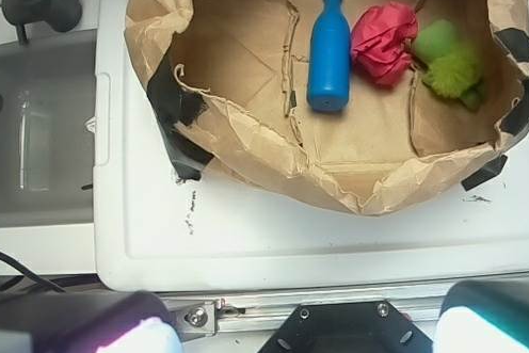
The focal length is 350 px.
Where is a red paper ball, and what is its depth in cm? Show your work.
Pixel: (385, 43)
Opposite edges: (351, 37), (406, 48)
Span in the image = sqrt((406 - 351)^2 + (48 - 37)^2) = 56 px
True span ≈ 4.5 cm
Distance from the camera = focal length * true span / span in the image = 350 * 4.5 / 56 = 28.1 cm
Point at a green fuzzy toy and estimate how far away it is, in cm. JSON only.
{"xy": [450, 64], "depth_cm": 26.8}
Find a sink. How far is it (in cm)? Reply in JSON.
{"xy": [32, 143], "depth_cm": 33.9}
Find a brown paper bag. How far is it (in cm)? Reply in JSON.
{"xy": [239, 158], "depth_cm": 18.1}
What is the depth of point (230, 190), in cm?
29.2
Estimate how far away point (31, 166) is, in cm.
33.8
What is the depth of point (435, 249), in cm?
28.2
